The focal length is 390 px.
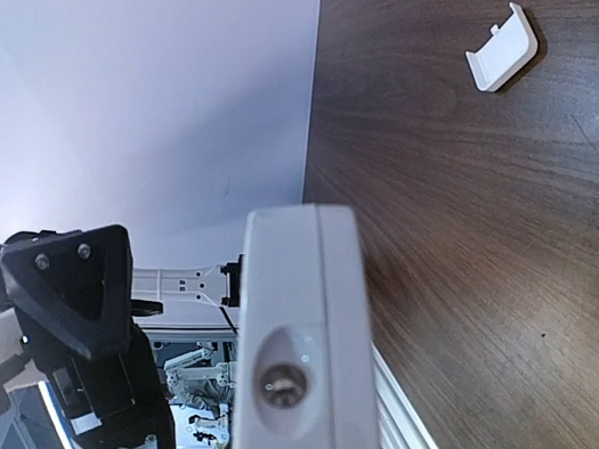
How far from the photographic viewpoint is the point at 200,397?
11.106 ft

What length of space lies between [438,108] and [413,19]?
0.102 meters

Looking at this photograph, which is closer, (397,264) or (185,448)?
(397,264)

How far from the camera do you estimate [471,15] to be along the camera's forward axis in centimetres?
23.7

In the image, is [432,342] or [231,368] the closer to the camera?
[432,342]

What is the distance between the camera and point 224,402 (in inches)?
135.41

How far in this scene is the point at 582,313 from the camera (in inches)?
6.31

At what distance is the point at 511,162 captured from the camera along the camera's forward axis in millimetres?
215

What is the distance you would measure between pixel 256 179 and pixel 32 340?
24.37 inches

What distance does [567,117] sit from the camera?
0.168m

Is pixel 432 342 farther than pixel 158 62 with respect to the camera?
No

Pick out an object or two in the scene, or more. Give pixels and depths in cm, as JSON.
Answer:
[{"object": "loose cover", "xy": [502, 47], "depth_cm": 20.5}]

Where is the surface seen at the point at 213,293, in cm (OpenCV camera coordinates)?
(-12.7, 10.4, 56.5)

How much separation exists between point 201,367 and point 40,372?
4.457ft

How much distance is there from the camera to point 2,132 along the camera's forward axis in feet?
2.052

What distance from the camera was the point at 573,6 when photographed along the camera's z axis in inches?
5.86

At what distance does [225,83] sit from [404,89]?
0.427 meters

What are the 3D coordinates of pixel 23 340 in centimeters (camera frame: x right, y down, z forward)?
(-15.1, 6.6, 16.9)
